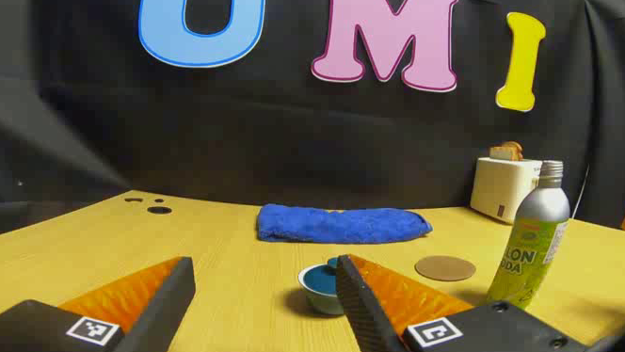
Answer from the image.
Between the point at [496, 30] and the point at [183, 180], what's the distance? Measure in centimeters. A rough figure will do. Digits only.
95
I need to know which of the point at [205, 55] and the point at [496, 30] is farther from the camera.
point at [496, 30]
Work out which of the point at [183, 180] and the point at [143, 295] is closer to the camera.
point at [143, 295]
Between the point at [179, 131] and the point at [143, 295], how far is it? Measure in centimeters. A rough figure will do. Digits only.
58
